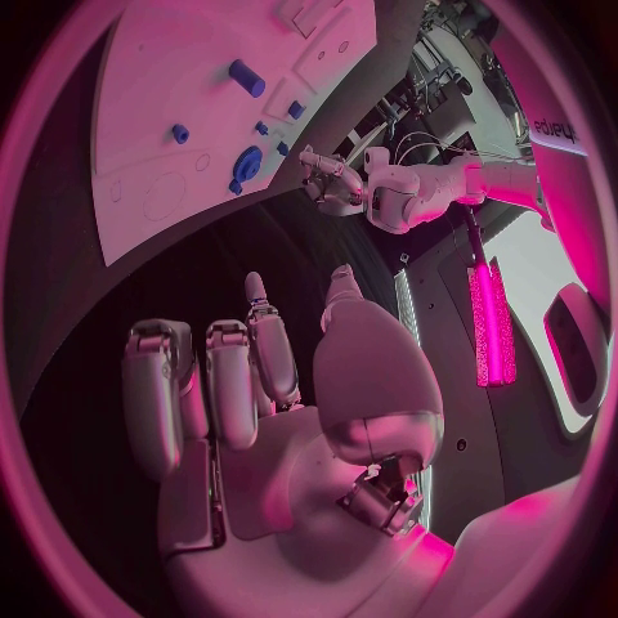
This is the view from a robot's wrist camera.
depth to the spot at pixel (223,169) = 8.9in
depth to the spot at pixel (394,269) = 107.4in
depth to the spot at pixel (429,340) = 58.7in
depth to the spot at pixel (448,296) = 62.0in
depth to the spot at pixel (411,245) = 98.7in
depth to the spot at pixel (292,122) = 10.1in
